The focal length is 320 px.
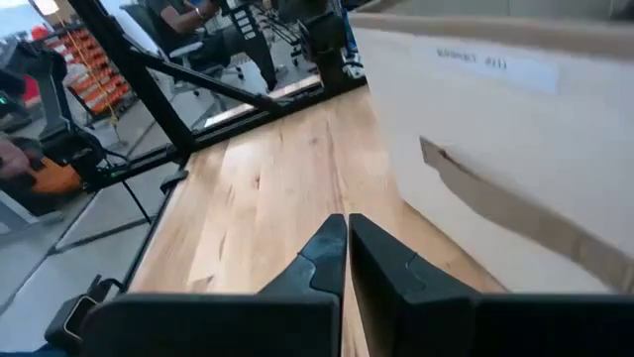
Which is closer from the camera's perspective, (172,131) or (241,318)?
(241,318)

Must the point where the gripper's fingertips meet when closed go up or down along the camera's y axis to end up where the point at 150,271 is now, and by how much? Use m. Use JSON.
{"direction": "down", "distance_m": 0.112}

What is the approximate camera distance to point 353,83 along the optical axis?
2.219 feet

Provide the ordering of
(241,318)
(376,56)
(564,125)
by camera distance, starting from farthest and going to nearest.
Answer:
1. (376,56)
2. (564,125)
3. (241,318)

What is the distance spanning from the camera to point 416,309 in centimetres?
5.8

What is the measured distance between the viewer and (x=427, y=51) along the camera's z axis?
0.633 feet

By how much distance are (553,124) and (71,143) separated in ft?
2.865

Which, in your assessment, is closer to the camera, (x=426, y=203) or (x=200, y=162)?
(x=426, y=203)

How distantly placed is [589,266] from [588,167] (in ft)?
0.203

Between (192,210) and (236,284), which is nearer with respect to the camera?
(236,284)

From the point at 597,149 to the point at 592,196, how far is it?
2.5 cm

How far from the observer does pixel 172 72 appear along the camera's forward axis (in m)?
0.633

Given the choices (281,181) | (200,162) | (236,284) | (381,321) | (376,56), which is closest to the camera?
(381,321)

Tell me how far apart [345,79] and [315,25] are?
126 millimetres

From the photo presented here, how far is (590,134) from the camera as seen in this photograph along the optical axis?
12.6 centimetres

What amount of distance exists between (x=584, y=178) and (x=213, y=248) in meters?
0.409

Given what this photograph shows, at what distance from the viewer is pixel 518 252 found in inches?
8.45

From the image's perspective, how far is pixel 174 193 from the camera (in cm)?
62.1

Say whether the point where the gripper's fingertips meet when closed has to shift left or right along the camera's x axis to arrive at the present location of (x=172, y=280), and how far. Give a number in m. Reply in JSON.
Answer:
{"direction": "left", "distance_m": 0.197}

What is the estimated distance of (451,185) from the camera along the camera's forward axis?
25.0cm

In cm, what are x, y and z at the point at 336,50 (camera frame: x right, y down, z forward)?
(4.1, -25.1, 62.6)

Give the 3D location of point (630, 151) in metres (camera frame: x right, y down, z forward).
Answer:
(0.114, -0.010, 0.116)

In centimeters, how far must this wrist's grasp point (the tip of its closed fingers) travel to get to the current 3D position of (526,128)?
11.1

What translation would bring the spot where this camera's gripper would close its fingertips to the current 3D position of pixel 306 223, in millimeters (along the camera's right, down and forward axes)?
(-22, 38, 303)

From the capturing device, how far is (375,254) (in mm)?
79

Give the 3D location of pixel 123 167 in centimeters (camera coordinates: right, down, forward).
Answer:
(-46.2, -2.8, 77.0)

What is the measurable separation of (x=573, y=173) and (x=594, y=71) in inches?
1.89
